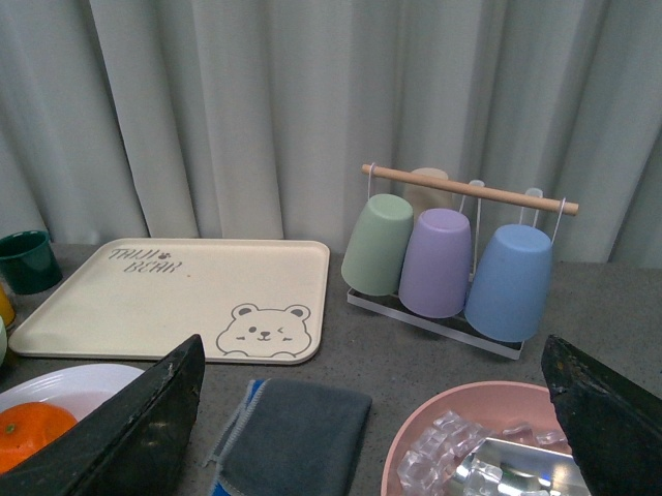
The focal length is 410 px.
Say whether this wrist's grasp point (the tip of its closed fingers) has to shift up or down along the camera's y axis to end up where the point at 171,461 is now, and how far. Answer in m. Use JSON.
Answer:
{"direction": "down", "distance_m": 0.020}

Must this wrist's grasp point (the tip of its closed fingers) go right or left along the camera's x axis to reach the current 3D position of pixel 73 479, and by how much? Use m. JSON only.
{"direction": "left", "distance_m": 0.045}

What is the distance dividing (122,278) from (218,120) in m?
0.28

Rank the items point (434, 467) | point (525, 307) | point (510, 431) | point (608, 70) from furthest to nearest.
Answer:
point (608, 70)
point (525, 307)
point (510, 431)
point (434, 467)

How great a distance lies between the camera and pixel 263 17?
1.721 ft

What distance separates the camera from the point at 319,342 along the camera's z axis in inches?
19.51

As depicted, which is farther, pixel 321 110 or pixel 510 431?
pixel 321 110

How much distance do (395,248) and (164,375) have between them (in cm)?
40.2

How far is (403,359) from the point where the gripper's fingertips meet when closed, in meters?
0.40

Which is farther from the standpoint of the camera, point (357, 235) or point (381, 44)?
point (381, 44)

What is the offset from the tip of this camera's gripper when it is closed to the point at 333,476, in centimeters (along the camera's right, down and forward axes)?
(-0.6, 16.7, 24.5)

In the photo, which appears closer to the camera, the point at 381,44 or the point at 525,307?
the point at 525,307

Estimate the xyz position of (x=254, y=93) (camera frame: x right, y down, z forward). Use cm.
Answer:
(-10.4, -21.8, 56.1)

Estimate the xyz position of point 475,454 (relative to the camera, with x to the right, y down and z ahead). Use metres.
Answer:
(0.104, 0.146, 0.296)

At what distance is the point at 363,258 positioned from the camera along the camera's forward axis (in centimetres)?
48.7

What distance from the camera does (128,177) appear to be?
65.2 cm

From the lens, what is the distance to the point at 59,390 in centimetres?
42.5

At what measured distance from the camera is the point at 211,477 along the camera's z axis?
0.36 metres

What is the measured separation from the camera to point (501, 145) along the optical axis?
629mm

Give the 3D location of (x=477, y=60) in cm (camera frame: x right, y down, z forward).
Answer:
(18.9, -25.0, 53.1)

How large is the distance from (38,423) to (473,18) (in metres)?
0.63

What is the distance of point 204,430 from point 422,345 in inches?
10.41

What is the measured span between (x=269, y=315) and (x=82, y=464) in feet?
1.62

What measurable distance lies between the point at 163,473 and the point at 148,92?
1.936 feet

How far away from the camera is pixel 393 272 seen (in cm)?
48.8

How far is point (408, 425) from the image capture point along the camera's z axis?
11.53 inches

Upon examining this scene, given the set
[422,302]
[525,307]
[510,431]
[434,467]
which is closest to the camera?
[434,467]
